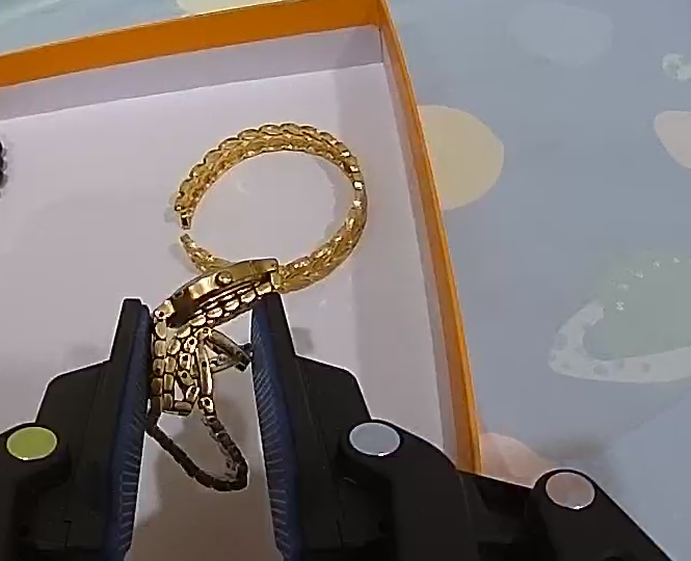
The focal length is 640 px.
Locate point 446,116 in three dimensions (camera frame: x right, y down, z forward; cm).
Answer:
(3.5, -5.3, 20.8)

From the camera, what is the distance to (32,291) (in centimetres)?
18.1

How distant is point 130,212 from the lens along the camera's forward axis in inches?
7.68

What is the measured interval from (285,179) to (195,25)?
6.7 centimetres

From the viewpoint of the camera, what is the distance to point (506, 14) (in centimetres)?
23.8

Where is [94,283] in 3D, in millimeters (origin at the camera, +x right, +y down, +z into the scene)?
(-74, 2, 181)

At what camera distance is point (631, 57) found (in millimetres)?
216

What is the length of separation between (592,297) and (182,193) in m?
0.125

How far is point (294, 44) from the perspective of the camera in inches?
8.48

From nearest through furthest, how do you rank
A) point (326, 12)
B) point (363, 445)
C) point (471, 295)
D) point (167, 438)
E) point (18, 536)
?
1. point (18, 536)
2. point (363, 445)
3. point (167, 438)
4. point (471, 295)
5. point (326, 12)

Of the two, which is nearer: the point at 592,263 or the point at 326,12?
the point at 592,263

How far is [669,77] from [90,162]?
0.213 meters

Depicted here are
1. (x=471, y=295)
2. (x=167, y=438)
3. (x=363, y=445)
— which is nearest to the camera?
(x=363, y=445)

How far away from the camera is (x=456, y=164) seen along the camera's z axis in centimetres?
19.6

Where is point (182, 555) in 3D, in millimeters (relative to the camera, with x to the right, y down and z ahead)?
(-34, 64, 135)

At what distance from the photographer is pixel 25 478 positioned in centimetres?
6.8

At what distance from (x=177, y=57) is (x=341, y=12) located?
62mm

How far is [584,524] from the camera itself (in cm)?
7.0

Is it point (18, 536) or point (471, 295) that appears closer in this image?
point (18, 536)

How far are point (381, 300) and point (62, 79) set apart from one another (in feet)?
0.491

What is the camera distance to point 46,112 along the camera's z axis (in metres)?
0.227

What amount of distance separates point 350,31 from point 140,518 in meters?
0.169

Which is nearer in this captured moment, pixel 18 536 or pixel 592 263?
pixel 18 536
